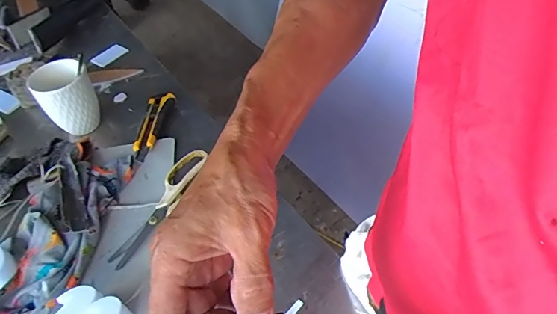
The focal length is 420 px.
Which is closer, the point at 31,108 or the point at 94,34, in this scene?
the point at 31,108

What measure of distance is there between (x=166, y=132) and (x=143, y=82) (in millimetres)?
170

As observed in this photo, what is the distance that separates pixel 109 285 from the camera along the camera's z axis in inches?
19.51

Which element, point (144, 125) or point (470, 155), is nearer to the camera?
point (470, 155)

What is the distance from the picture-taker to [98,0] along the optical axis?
98.3cm

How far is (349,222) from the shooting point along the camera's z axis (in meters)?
1.418

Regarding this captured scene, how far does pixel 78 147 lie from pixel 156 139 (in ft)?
0.365

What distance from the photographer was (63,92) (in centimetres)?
60.4

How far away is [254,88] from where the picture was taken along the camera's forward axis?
305mm

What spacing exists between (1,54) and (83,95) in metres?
0.374

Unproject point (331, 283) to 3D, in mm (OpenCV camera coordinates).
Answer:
(62, 146, 484)

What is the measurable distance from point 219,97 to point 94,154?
1.340 meters

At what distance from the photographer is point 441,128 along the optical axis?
259 mm

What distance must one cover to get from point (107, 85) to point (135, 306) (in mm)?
453

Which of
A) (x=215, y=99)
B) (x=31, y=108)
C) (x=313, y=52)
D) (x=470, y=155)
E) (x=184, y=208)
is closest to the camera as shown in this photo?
(x=470, y=155)

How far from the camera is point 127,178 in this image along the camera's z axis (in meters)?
0.599

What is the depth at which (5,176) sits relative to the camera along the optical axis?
1.955ft

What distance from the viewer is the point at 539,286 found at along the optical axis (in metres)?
0.214

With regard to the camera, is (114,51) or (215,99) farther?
(215,99)

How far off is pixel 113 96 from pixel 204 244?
0.578 meters

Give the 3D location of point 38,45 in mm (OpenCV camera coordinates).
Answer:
(-486, -226, 848)

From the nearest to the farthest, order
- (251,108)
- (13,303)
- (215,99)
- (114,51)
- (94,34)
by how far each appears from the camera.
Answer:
(251,108) → (13,303) → (114,51) → (94,34) → (215,99)

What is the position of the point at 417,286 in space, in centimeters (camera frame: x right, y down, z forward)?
(9.0, 8.4, 27.2)
